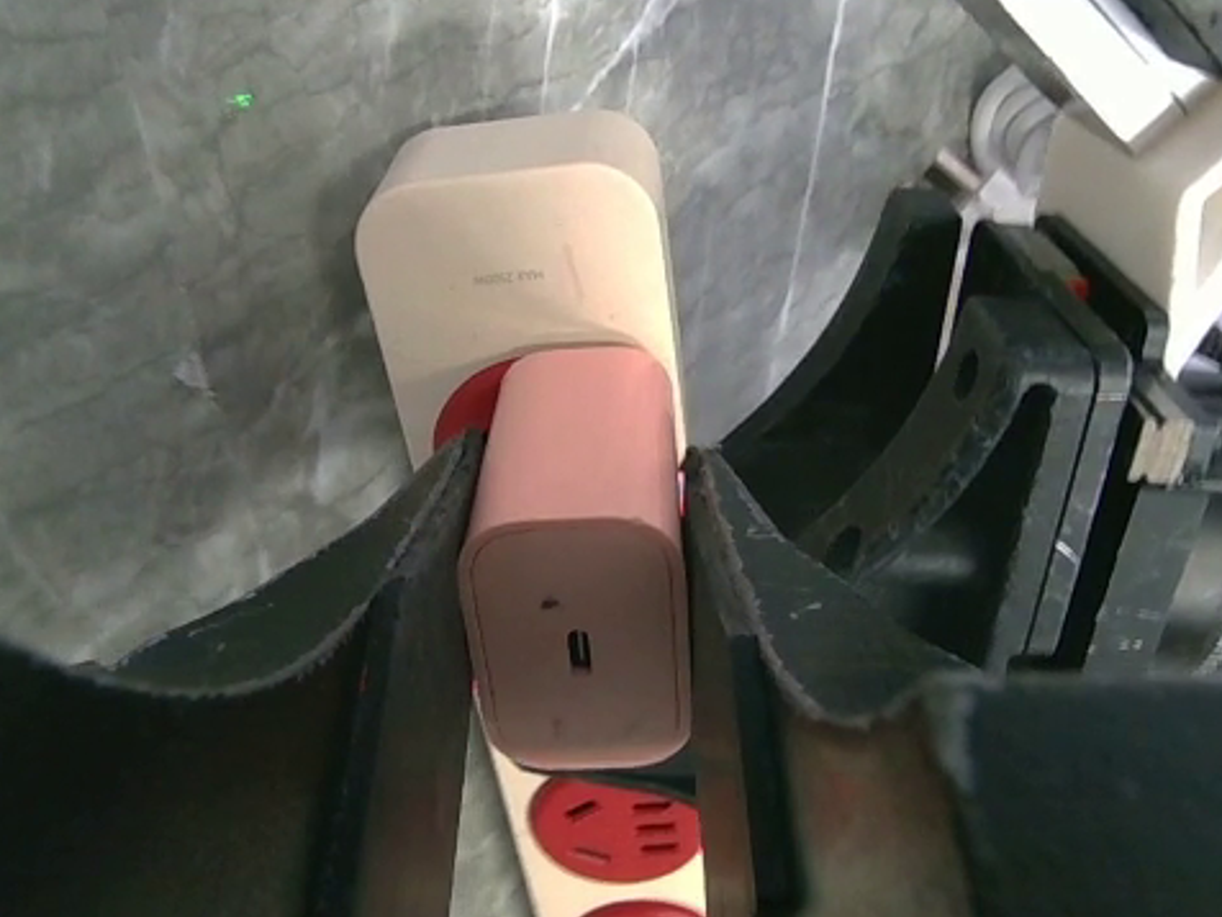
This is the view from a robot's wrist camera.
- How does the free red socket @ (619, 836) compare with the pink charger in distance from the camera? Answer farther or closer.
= farther
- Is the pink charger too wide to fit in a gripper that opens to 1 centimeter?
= yep
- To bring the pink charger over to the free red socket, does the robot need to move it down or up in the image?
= down
